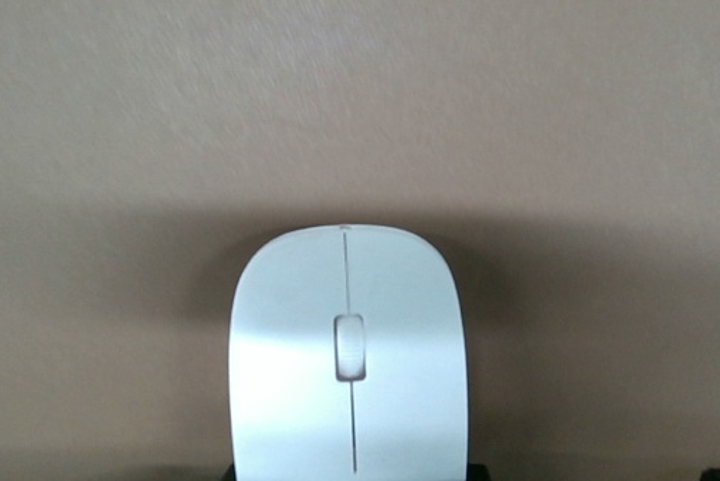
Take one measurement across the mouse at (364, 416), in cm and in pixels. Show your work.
Real size ≈ 5.6 cm
Opposite edges: (232, 422), (467, 412)
Apparent size = sqrt((467 - 232)^2 + (422 - 412)^2) = 235 px
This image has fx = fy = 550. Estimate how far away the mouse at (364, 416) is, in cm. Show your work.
Depth = focal length * real size / apparent size = 550 * 5.6 / 235 = 13.1 cm
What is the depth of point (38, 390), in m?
0.14
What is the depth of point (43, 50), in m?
0.12
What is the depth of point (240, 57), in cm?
12.7
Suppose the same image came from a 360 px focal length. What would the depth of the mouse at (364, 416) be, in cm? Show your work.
Depth = focal length * real size / apparent size = 360 * 5.6 / 235 = 8.6 cm
